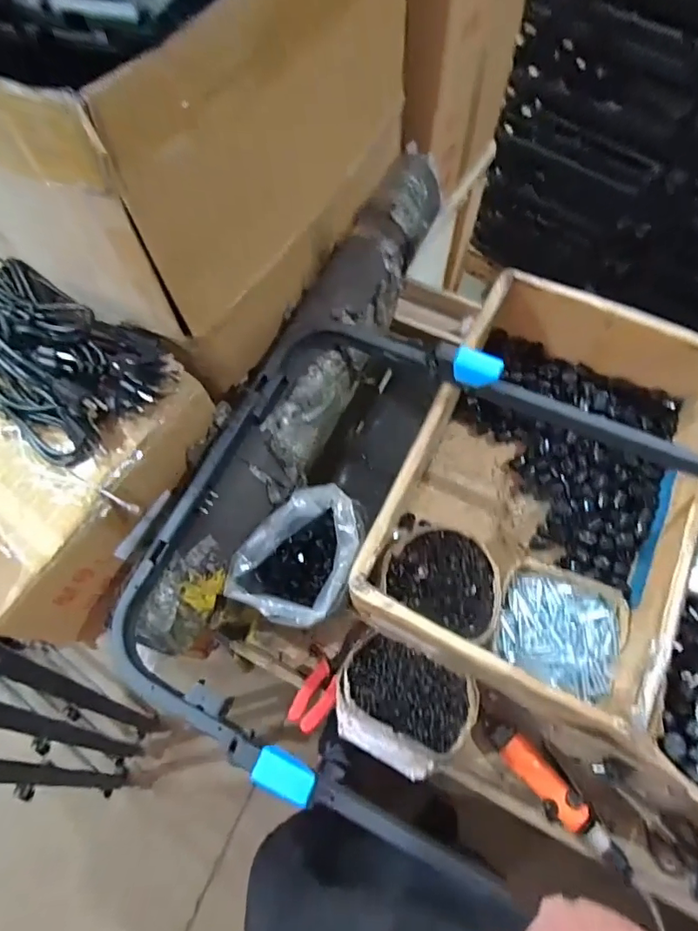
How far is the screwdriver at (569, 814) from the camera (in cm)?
63.1
